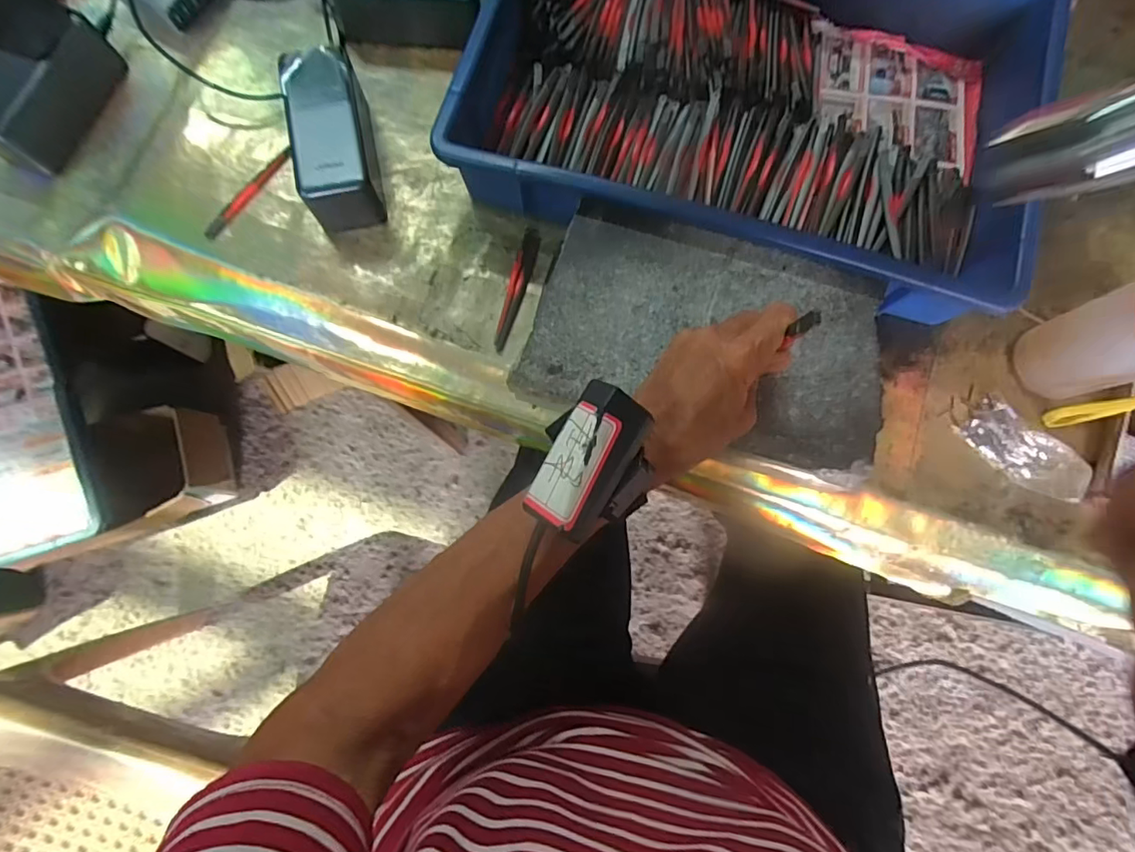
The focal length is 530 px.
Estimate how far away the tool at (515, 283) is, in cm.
43.1
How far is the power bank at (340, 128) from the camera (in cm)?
42.7
